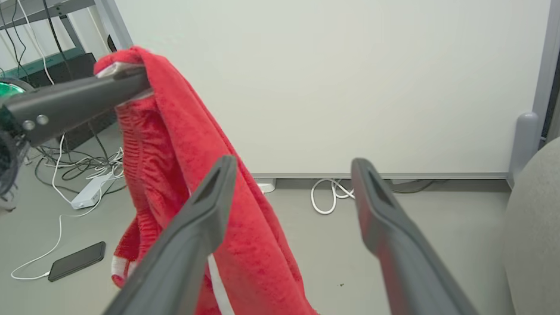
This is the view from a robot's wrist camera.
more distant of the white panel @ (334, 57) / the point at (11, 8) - the point at (11, 8)
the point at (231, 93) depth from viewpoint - 31 inches
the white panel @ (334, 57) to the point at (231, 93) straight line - 12 inches
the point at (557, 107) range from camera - 22 inches
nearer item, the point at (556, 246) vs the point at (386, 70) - the point at (556, 246)
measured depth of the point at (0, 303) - 33 inches
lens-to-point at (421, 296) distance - 2 inches
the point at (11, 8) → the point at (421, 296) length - 54 inches
